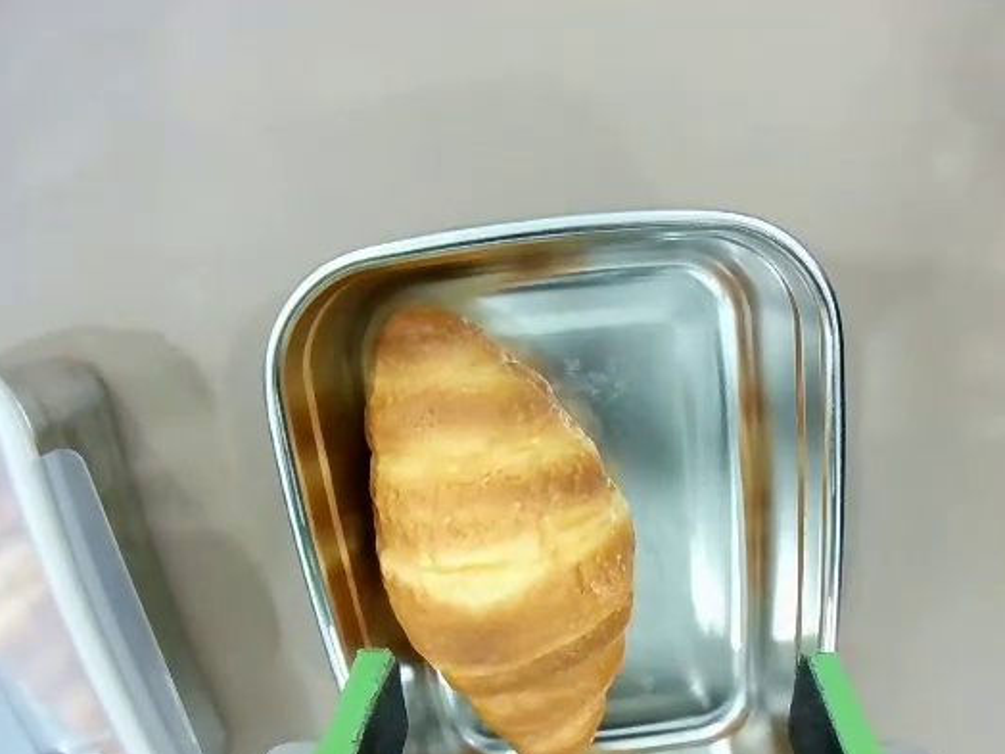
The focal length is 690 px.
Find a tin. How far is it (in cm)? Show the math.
Position in the image: (796, 382)
Opposite edges: (308, 590), (842, 506)
Span in pixels = √((842 − 308)² + (590 − 506)²) = 541 px
True span ≈ 12.9 cm
Distance = focal length × true span ÷ span in pixels = 690 × 12.9 ÷ 541 = 16.5 cm
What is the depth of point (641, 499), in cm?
21.2
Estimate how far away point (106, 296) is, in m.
0.183
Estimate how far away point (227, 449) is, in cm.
20.1
